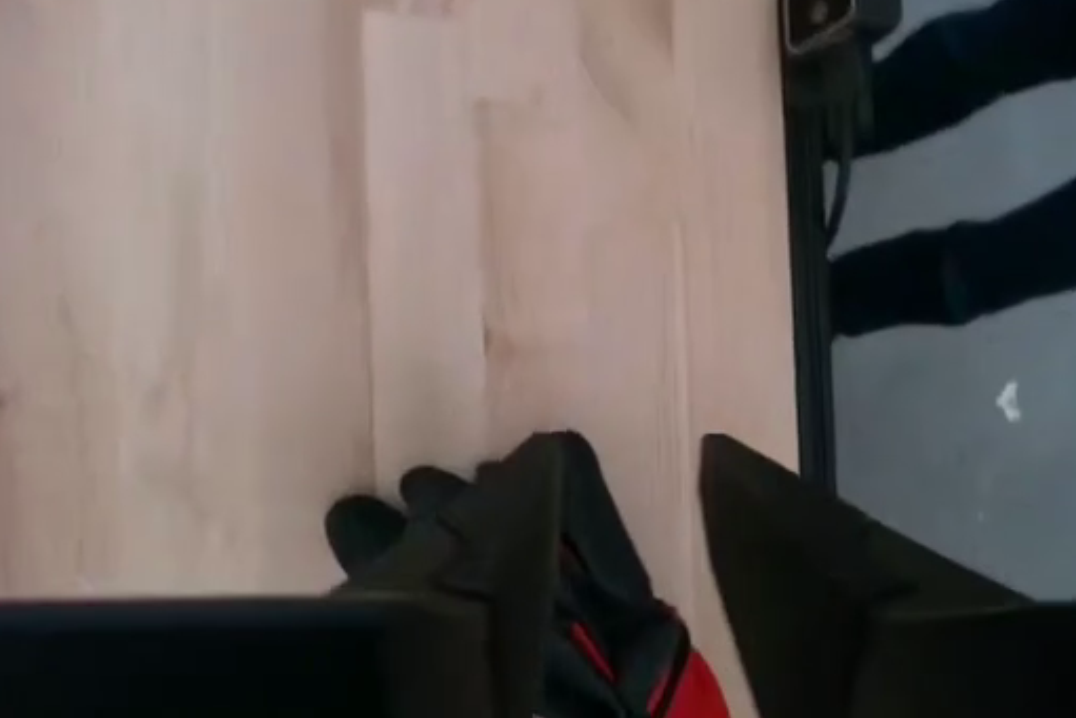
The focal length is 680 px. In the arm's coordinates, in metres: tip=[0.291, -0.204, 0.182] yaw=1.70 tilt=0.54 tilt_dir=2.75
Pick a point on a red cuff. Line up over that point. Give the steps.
Red cuff: at (679, 693)
Spot straight below the gripper: (470, 443)
Gap right in the image ≈ 0.070 m
Gap up in the image ≈ -0.091 m
Image right, in the arm's axes = (cos(yaw), sin(yaw)) = (cos(1.70), sin(1.70)) = (-0.129, 0.992)
Image up, in the arm's axes = (-sin(yaw), cos(yaw)) = (-0.992, -0.129)
Move = gap right × image right + gap up × image up = 0.070 × (-0.129, 0.992) + (-0.091) × (-0.992, -0.129) = (0.081, 0.081) m
New position = tip + move = (0.291, -0.204) + (0.081, 0.081) = (0.372, -0.123) m
Distance to move = √(0.081² + 0.081²) = 0.115 m
Already lined up (within 0.02 m)? 0.115 ≥ 0.02, so no
